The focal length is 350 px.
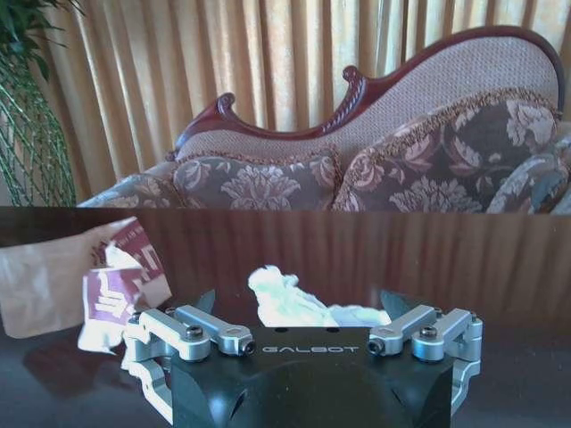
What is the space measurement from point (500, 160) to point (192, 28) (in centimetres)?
175.9

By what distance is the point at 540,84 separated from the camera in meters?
1.280

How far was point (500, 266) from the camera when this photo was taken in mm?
290

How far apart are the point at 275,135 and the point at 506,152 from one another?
2.992ft

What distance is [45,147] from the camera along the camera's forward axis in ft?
5.658

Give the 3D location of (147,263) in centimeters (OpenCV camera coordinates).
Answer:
(-10.9, 3.9, 28.3)

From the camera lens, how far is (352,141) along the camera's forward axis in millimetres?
1492

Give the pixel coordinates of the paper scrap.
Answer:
(286, 298)

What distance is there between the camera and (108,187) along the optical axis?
248.6 cm

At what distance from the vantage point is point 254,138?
1.608 metres

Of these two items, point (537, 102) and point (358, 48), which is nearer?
point (537, 102)

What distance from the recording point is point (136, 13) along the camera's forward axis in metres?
2.028

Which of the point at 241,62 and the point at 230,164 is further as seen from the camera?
the point at 241,62

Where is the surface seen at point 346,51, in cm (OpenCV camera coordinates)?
(34.8, -88.9, 187.5)

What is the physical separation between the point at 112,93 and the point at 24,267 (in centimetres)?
235.1

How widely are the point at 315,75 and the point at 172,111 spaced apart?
0.943 metres

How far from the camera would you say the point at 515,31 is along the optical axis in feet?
4.255

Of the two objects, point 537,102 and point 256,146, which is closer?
point 537,102
